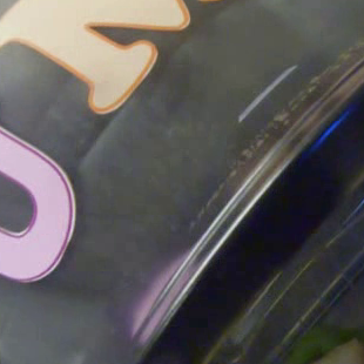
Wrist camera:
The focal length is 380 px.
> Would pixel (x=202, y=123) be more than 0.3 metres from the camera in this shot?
yes
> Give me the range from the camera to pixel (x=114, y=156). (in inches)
The depth is 23.2 inches.
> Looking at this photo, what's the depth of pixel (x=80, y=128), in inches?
It's 22.8 inches away.
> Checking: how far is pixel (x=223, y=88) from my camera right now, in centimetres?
Approximately 54.9 centimetres.
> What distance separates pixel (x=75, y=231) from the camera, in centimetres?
Its depth is about 62.4 centimetres.
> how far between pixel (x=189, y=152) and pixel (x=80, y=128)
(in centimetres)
Around 18.1 centimetres.
